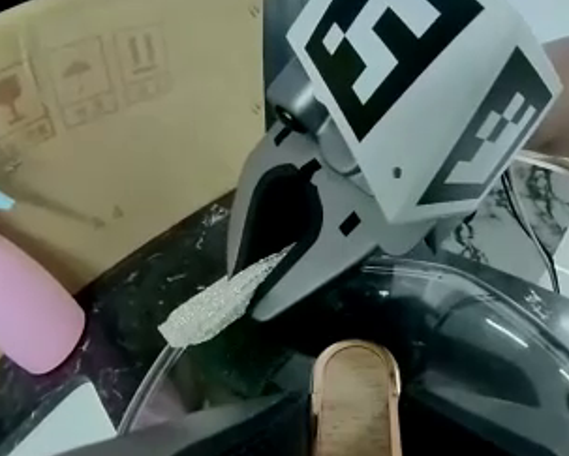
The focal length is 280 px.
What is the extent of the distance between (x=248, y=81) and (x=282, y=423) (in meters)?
0.380

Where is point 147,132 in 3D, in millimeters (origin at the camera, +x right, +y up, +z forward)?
(-147, 102, 294)

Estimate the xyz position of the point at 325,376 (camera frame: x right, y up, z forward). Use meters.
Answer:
(0.014, -0.057, 0.100)

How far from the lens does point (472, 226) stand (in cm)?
62.2

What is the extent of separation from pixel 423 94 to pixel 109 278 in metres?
0.350

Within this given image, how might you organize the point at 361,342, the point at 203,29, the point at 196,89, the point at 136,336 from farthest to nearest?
1. the point at 196,89
2. the point at 203,29
3. the point at 136,336
4. the point at 361,342

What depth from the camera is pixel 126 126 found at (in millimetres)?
275

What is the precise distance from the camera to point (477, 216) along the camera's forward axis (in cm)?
59.6

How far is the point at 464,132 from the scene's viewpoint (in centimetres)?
6.2

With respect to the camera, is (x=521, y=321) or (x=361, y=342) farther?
(x=521, y=321)

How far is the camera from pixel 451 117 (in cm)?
6.0

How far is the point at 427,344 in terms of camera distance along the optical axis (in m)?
0.171

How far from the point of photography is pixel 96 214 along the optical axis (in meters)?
0.290

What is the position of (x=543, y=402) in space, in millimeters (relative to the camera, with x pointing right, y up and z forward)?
(156, -108, 110)

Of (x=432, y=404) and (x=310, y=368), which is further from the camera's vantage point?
(x=310, y=368)

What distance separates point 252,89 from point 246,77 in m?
0.019

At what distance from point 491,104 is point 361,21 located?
4.7 centimetres

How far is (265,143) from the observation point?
0.552 feet

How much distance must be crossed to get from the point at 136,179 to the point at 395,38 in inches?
12.12

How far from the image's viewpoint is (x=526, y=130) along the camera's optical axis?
7.2 centimetres

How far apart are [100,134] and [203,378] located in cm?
24.0

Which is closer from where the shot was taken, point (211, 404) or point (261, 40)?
point (211, 404)

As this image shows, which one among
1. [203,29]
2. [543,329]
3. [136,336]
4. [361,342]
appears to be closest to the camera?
[361,342]
